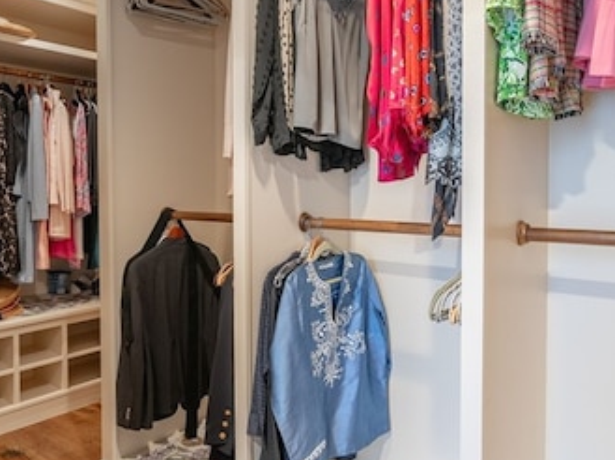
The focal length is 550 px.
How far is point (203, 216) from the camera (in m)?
2.124
